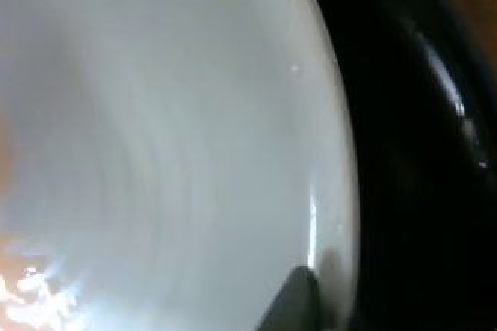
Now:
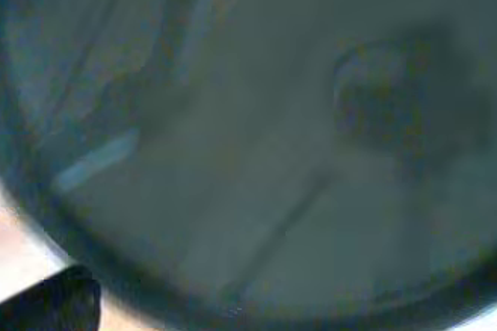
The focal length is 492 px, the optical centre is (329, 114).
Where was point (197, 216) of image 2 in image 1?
out of view
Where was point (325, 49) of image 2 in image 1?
out of view
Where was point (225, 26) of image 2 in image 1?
out of view
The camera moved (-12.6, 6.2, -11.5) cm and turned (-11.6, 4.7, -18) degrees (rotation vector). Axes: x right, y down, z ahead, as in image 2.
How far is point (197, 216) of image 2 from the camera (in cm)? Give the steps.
Same point in image 1: out of view, so can't triangulate
Estimated depth: about 27.7 cm
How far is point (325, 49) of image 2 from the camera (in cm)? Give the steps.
Same point in image 1: out of view, so can't triangulate
Estimated depth: about 24.8 cm
